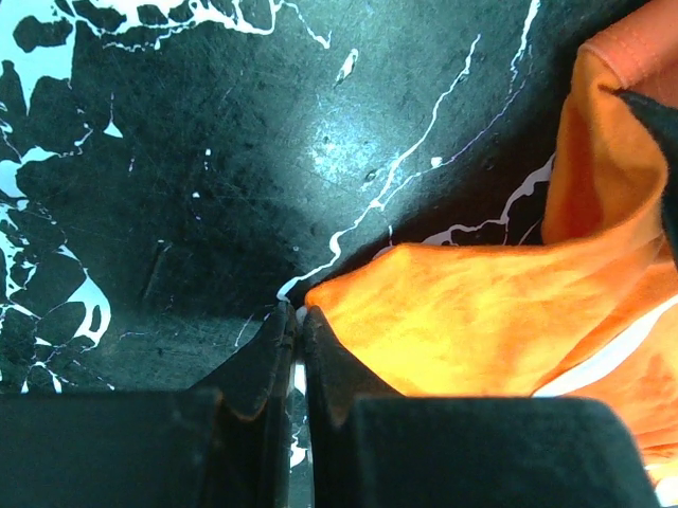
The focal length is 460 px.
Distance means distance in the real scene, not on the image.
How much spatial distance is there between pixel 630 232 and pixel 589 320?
1.68 inches

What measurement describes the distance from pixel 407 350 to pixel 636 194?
0.082m

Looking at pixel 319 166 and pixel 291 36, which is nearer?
pixel 291 36

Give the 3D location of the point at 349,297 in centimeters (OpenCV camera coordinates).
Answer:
(0.3, 1.4, 14.5)

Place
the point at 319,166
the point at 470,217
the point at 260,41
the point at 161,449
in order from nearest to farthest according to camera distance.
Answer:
1. the point at 161,449
2. the point at 260,41
3. the point at 319,166
4. the point at 470,217

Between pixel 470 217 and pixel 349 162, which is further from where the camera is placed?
pixel 470 217

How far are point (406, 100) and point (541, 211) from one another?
2.43 inches

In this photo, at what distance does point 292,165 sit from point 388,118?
27mm

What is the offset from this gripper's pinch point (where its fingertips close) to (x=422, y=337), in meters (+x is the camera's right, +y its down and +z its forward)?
(0.042, 0.009, 0.010)

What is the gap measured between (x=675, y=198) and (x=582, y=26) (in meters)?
0.047

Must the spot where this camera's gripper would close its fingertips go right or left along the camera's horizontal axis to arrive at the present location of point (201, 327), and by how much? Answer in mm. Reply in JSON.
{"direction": "left", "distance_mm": 31}

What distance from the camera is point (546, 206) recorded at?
14.3cm

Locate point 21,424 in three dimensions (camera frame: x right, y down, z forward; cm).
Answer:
(-2.3, 1.2, 3.1)

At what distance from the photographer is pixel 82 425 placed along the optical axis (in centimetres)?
3.1

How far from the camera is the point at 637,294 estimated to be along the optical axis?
0.159 meters

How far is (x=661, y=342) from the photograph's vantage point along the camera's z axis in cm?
17.7

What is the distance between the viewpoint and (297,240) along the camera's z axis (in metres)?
0.133

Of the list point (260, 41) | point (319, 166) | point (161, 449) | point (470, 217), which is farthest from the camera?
point (470, 217)

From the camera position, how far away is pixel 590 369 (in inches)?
7.02

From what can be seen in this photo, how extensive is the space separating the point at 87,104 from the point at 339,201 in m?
0.067

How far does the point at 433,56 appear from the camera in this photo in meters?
0.111

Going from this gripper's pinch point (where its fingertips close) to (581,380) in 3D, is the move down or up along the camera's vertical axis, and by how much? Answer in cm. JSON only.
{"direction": "down", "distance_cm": 2.9}

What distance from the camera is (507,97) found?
0.399 ft

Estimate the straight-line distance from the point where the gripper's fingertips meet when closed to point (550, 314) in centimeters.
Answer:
8.2

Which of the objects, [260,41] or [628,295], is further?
[628,295]

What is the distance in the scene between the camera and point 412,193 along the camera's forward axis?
0.132 meters

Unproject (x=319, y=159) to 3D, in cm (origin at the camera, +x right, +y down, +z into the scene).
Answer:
(-0.5, -2.5, 12.0)
